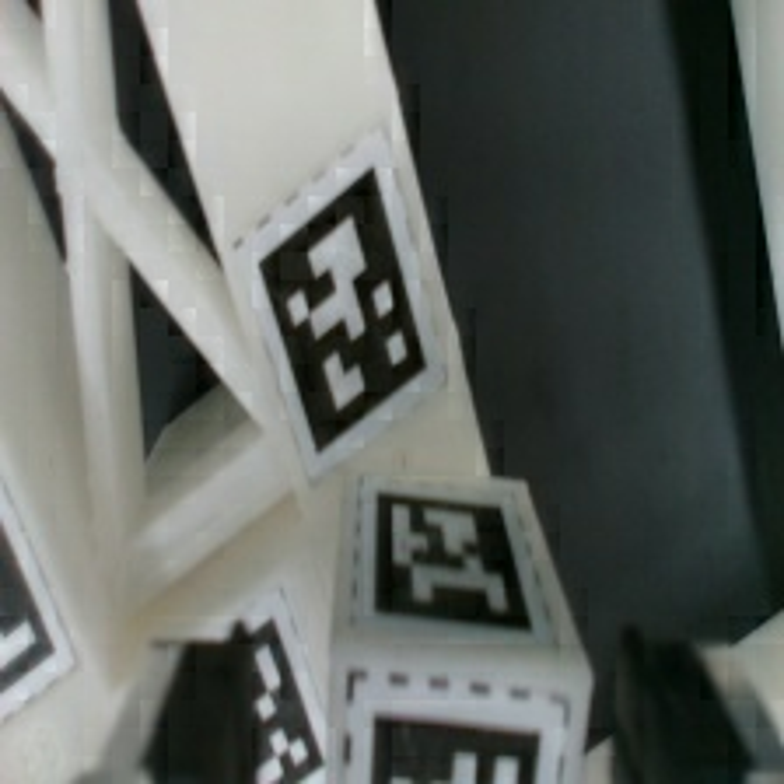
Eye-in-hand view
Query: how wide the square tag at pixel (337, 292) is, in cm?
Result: 2.5 cm
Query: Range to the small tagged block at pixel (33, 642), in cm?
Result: 10.1 cm
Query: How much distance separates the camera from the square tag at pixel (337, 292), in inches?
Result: 3.5 in
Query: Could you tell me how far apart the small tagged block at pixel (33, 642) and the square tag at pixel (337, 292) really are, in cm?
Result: 6.8 cm
